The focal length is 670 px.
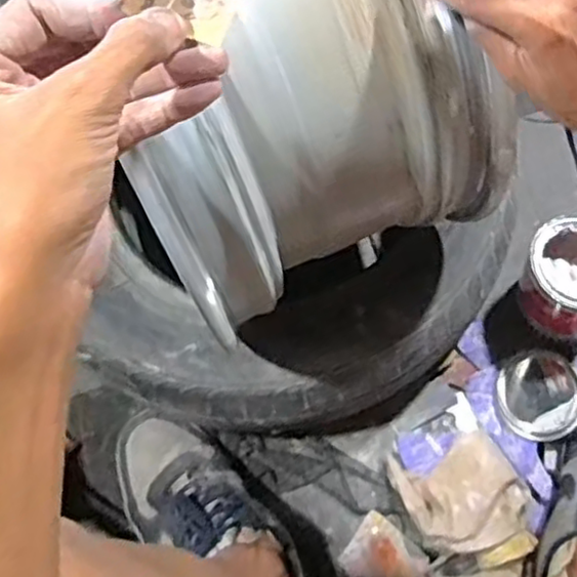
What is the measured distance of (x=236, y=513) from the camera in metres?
0.68

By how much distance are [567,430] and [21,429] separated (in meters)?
0.61

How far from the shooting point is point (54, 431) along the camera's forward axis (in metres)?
0.26

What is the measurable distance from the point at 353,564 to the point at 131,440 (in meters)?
0.25

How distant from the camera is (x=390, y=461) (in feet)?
2.45

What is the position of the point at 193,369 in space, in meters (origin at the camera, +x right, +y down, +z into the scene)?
(-0.078, 0.062, 0.650)

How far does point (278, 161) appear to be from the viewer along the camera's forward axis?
0.43 meters

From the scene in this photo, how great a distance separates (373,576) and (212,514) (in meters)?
0.17

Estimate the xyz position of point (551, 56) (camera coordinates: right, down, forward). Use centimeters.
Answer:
(14.2, -12.3, 32.9)

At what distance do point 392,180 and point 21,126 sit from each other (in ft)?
0.94

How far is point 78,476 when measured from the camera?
812 millimetres

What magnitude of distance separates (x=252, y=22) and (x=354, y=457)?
508 mm

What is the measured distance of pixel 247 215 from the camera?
42.2 cm

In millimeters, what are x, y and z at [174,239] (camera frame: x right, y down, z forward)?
(-61, -31, 396)

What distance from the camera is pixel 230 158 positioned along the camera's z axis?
39.7 centimetres

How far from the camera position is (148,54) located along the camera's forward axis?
25.4 cm

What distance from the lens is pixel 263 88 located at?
392mm

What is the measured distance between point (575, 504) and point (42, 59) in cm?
60.9
